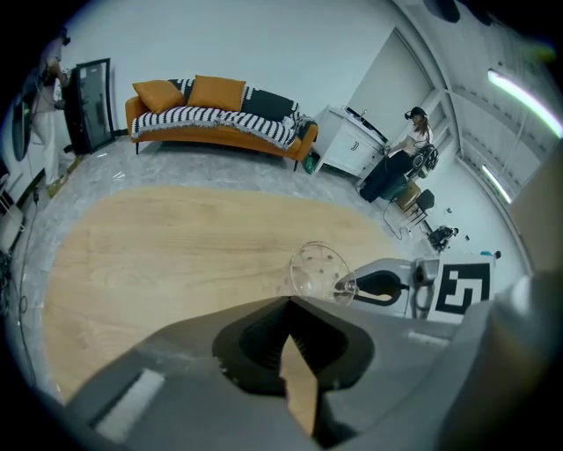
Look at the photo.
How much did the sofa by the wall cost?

Can't tell from the photo.

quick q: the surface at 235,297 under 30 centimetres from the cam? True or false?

true

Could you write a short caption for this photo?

A gripper reaches over a light wooden table in a room with a sofa against the far wall.

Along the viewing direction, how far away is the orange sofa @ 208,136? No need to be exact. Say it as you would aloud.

eighty-six centimetres

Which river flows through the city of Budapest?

The Danube flows through Budapest.

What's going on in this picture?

A gripper's wide-angle camera looks over a wooden table with a clear round container on it, with a sofa, a white cabinet and a person in a cap in the room beyond.

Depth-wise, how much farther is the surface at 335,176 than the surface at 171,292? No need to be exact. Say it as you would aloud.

one hundred sixty-nine centimetres

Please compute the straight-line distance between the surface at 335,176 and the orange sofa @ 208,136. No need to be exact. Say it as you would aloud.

one hundred sixty-eight centimetres

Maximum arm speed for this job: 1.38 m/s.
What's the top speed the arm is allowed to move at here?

The arm may move at up to 1.38 m/s.

